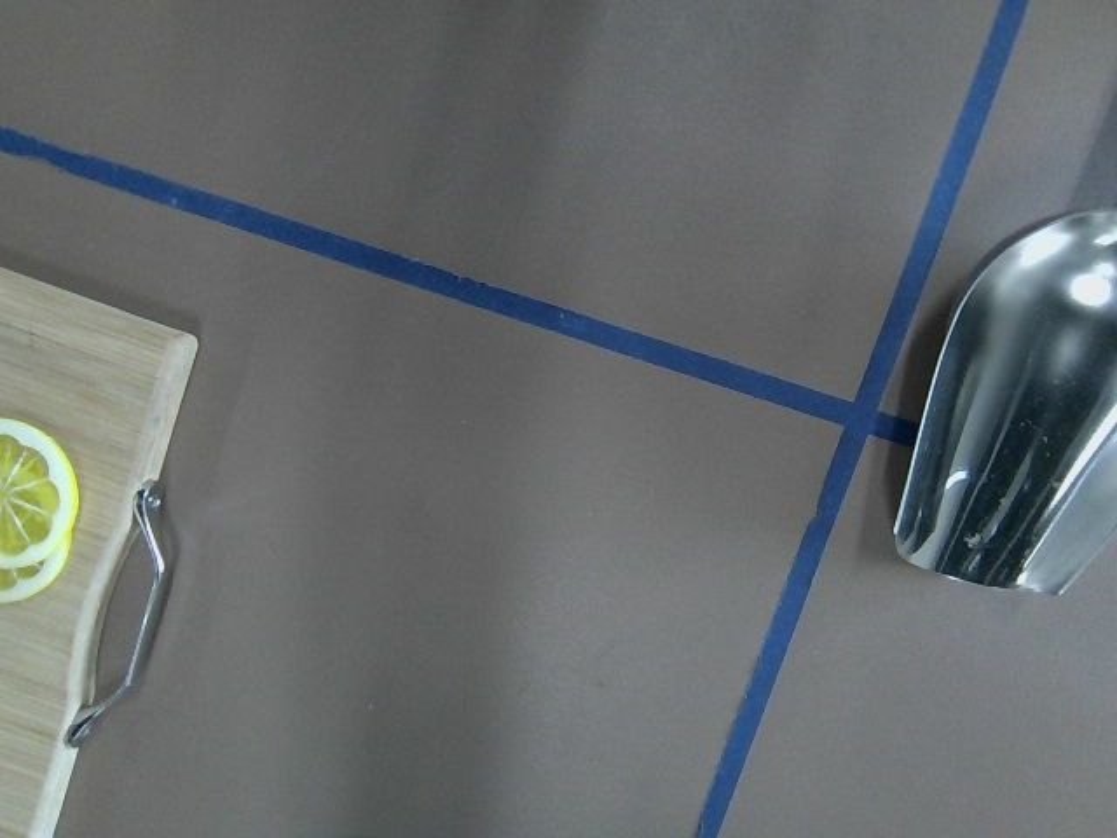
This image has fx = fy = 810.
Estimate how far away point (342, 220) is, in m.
0.321
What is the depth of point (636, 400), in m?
0.324
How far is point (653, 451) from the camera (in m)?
0.326
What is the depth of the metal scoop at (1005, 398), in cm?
30.4
